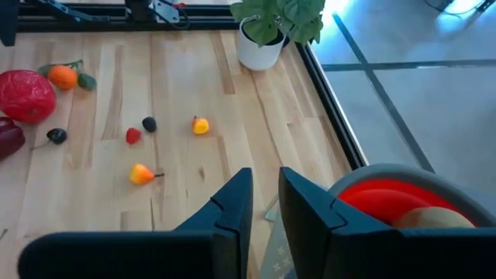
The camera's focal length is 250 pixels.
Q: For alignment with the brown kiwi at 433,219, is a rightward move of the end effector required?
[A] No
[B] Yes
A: [B]
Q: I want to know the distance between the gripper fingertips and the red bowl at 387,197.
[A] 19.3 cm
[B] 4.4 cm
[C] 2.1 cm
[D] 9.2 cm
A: [A]
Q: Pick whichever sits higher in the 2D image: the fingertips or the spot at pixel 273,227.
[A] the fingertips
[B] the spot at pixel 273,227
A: [A]
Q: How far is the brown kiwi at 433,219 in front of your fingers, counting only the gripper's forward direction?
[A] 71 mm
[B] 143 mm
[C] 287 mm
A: [A]
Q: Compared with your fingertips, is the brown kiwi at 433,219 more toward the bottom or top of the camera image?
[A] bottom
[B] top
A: [A]
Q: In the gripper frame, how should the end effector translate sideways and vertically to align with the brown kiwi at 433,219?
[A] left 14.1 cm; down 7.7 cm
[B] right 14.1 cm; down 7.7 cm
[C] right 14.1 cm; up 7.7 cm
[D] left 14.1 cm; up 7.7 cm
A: [B]
